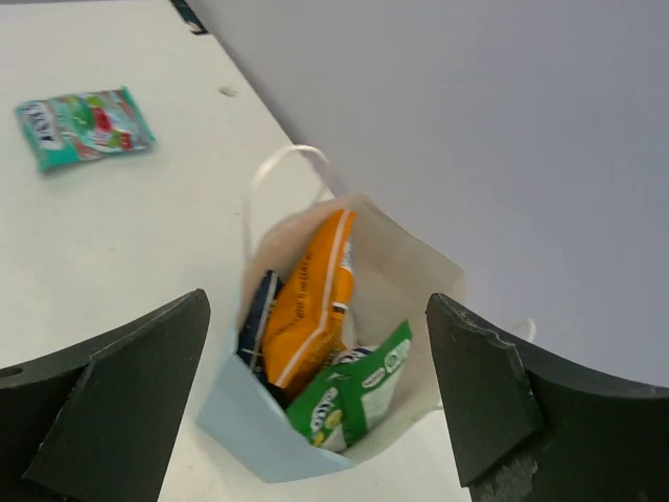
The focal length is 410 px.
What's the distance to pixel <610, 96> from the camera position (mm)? The depth is 369 millimeters.
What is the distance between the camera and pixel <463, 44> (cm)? I'd estimate 45.1 centimeters.
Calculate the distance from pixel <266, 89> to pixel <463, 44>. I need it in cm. Approximately 41.8 centimeters.
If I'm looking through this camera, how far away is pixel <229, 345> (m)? 0.269 meters.
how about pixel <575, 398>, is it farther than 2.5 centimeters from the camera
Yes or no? Yes
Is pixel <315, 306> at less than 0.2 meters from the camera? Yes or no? No
